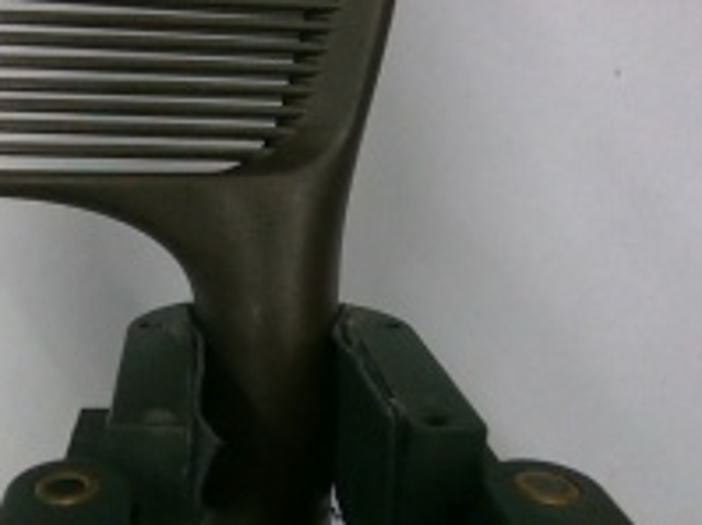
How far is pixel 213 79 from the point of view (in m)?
0.081

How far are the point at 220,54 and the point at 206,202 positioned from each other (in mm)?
16

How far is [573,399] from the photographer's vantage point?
162 millimetres

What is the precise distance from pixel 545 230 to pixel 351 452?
0.095 metres

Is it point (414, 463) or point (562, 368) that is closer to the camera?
point (414, 463)

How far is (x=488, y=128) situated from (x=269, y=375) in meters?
0.098

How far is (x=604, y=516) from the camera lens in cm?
6.9

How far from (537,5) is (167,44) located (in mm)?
113

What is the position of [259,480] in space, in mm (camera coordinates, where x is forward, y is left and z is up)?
(84, 10, -24)

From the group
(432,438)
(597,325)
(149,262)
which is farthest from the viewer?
(597,325)

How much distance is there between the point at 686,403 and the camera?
168mm

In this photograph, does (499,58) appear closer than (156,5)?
No

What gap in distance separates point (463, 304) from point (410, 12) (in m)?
0.061

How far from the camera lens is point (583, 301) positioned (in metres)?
0.166

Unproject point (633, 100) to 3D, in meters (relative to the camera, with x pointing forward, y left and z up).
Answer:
(0.175, -0.057, 0.033)

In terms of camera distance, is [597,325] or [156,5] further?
[597,325]

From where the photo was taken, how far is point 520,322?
6.36 inches

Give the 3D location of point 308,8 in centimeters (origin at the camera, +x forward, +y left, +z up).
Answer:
(8.2, 0.5, 2.6)

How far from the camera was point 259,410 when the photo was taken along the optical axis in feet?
0.276

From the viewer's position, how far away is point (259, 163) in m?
0.081

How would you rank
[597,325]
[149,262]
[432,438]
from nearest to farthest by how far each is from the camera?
[432,438], [149,262], [597,325]

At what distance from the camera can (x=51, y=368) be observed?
135 millimetres
